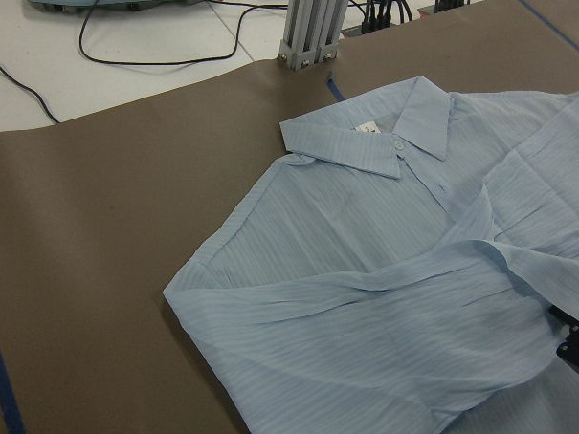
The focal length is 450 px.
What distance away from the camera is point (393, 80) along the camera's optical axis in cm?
55.1

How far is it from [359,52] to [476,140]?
18.3 cm

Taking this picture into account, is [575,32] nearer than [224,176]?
No

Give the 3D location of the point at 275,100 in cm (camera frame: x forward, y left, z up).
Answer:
(50.0, 1.6, 13.0)

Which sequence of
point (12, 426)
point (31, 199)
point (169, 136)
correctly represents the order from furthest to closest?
point (169, 136) → point (31, 199) → point (12, 426)

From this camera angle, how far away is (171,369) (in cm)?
33.3

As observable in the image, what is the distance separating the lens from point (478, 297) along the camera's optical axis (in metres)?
0.40

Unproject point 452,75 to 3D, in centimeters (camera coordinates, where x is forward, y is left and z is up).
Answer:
(57.4, -20.9, 18.3)

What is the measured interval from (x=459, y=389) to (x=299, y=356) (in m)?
0.13

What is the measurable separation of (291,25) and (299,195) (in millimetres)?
196

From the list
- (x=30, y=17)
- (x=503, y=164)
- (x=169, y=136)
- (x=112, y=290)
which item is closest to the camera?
(x=112, y=290)

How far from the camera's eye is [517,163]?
499 millimetres

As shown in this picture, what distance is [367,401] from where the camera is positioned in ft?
1.10

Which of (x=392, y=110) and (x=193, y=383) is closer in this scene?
(x=193, y=383)

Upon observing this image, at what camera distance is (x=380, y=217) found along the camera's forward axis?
436 mm

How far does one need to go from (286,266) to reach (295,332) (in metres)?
0.06

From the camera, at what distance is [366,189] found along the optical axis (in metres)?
0.45

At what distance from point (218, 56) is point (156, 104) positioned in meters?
0.25

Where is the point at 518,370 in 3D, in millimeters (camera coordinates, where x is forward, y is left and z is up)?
(361, -187, -126)

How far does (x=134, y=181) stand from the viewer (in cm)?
41.6

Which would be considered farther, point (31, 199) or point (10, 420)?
point (31, 199)

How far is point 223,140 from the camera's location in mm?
459

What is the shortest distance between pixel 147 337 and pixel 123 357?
0.84 inches
